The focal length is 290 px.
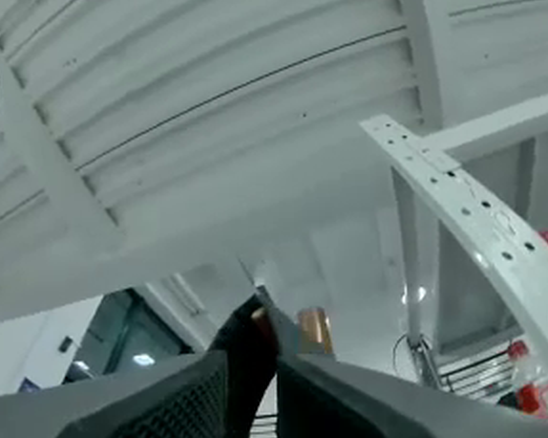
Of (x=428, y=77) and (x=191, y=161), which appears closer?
(x=428, y=77)

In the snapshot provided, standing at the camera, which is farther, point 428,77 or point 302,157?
point 302,157

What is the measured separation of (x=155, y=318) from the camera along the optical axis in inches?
181.01

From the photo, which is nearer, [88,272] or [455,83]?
[455,83]

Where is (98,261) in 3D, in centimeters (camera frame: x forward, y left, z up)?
(145.3, 98.2, -24.6)

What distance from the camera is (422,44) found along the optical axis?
3.281 feet

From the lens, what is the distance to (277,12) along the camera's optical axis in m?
1.014

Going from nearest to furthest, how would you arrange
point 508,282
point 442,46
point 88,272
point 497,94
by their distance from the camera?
point 508,282
point 442,46
point 497,94
point 88,272

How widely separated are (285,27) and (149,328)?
4.695 metres

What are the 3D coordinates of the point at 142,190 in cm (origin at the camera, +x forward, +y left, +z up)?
(143.7, 69.9, 14.9)

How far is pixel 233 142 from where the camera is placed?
132.1cm

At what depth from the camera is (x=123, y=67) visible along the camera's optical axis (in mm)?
1085

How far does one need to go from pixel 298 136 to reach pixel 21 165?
1.567 meters

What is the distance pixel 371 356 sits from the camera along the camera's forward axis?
170.87 inches

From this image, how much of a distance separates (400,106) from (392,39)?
0.306 meters

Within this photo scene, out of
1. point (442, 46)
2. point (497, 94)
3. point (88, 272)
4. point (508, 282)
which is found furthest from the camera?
point (88, 272)

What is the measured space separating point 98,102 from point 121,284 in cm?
98.0

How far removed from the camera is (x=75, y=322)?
278.0 centimetres

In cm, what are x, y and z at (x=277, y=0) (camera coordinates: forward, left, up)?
(98.6, -2.8, 86.9)

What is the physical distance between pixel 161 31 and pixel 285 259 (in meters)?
3.217

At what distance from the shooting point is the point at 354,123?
128.7 cm

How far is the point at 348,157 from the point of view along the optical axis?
127.4 cm

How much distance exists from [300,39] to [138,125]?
0.835m
